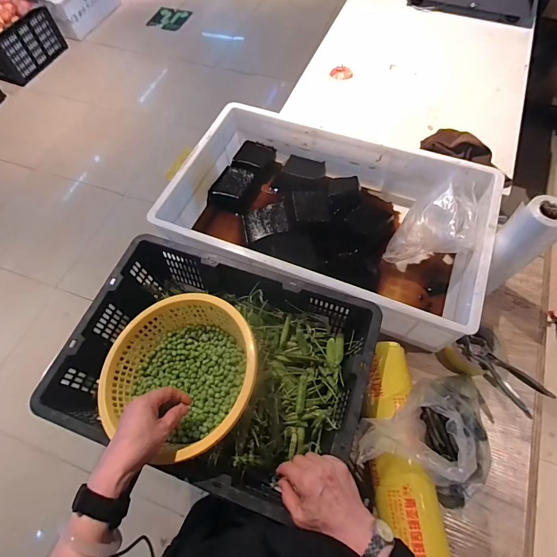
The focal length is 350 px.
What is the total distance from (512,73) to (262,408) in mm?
1103

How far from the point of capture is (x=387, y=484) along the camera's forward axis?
534 millimetres

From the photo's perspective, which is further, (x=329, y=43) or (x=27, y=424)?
(x=27, y=424)

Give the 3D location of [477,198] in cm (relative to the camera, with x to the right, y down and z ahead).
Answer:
(42.8, -17.3, 75.0)

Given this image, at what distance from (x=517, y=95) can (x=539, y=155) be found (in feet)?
4.62

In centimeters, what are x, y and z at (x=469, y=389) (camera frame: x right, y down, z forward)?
(33.8, 19.7, 61.8)

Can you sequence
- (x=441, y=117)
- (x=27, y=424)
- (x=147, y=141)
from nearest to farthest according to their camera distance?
(x=441, y=117)
(x=27, y=424)
(x=147, y=141)

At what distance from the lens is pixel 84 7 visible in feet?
7.09

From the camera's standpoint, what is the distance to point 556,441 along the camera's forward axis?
1.33m

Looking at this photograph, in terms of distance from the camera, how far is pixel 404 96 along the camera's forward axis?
0.95 m

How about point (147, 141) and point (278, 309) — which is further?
point (147, 141)

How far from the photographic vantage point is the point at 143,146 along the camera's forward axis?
1.87 m

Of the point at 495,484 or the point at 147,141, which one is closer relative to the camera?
the point at 495,484

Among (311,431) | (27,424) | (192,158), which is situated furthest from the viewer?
(27,424)

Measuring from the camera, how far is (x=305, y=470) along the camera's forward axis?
1.491 ft

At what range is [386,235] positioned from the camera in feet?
2.61

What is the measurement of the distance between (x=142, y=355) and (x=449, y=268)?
2.152 feet

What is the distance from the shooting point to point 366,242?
0.78 m

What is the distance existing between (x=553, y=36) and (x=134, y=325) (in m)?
2.34

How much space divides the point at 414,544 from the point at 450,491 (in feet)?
0.40

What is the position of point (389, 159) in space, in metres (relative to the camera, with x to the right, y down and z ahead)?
(0.249, -0.268, 0.784)

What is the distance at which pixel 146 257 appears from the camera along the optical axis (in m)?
0.70

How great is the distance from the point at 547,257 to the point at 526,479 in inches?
18.20
